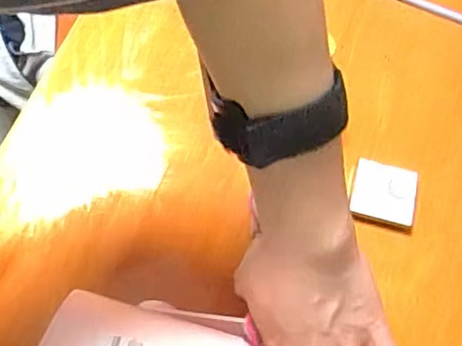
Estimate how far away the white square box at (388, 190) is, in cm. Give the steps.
Edges: (351, 184), (416, 201)
True size ≈ 5.6 cm
Size in the image = √((416 - 351)² + (201 - 184)²) = 67 px
Focal length ≈ 570 px
Depth = focal length · true size / size in the image = 570 · 5.6 / 67 = 47.6 cm
